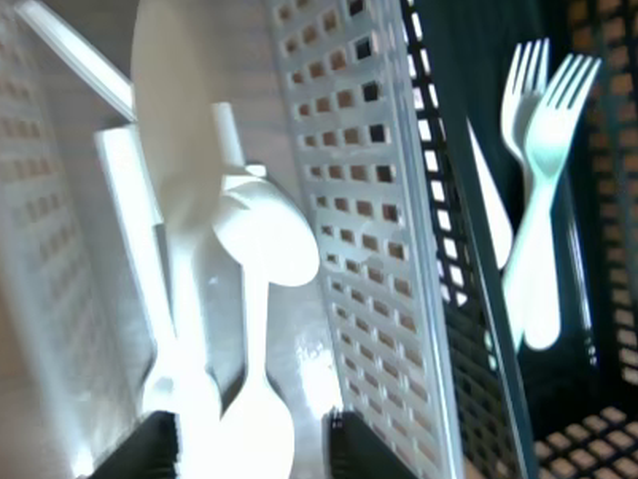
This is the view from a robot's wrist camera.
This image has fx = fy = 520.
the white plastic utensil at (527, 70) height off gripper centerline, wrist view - Up: 4 cm.
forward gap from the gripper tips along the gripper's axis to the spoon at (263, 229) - 14 cm.
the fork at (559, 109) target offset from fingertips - Right: 15 cm; up: 3 cm; forward: 18 cm.
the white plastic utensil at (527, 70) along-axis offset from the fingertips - 19 cm.
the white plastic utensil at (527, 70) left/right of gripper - Right.
